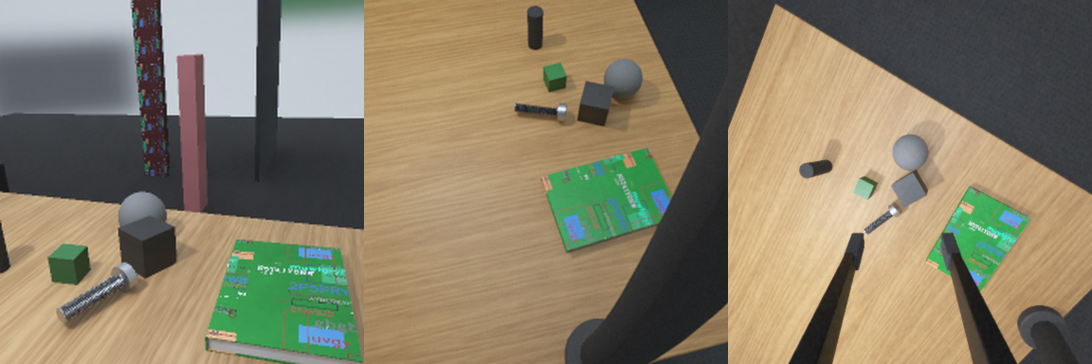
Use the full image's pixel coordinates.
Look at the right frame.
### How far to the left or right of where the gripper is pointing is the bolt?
left by 4 centimetres

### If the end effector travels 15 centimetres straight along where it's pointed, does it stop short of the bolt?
yes

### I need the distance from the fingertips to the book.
around 33 centimetres

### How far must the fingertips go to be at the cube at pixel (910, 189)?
around 27 centimetres

